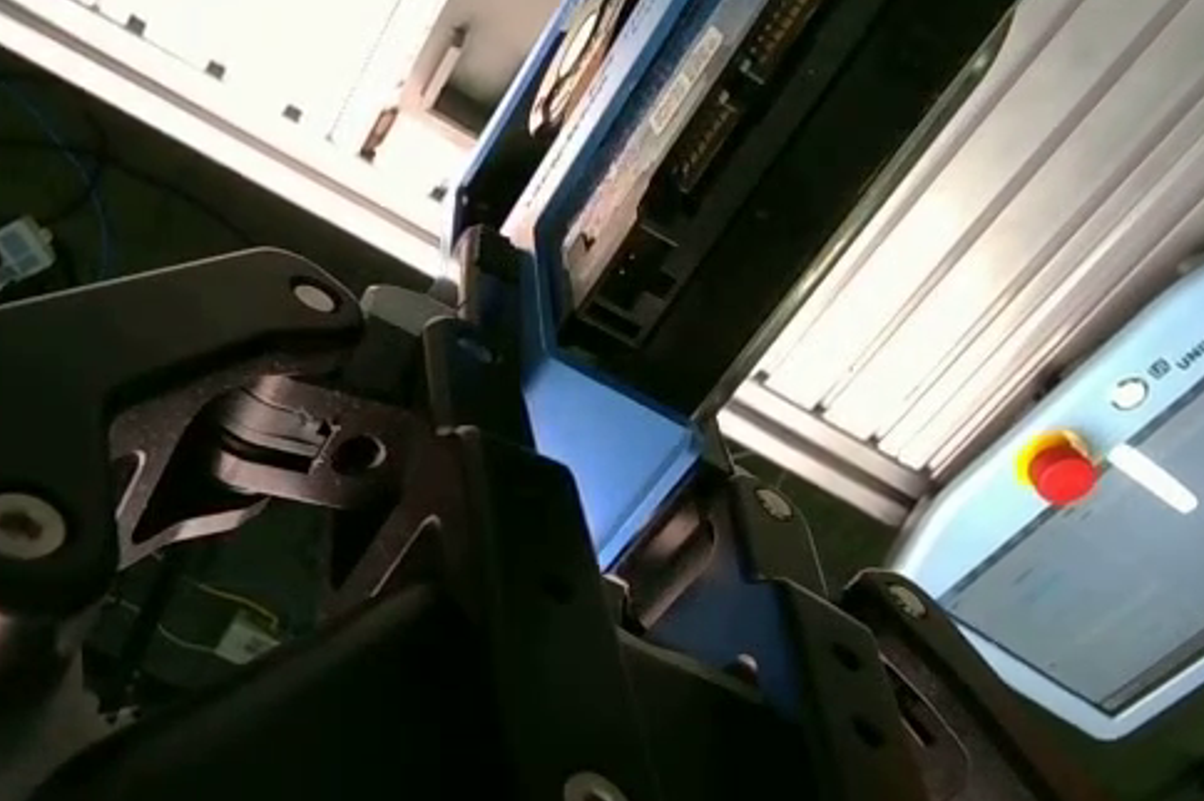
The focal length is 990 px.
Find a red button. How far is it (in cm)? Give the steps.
Pixel: (1063, 473)
Endpoints: (1040, 453), (1084, 497)
Size in pixels = √((1084 − 1040)² + (497 − 453)²) = 62 px
Real size ≈ 3.2 cm
Depth = focal length × real size ÷ size in pixels = 990 × 3.2 ÷ 62 = 51.1 cm
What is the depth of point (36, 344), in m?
0.08
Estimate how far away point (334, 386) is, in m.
0.11
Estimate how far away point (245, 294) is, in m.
0.10
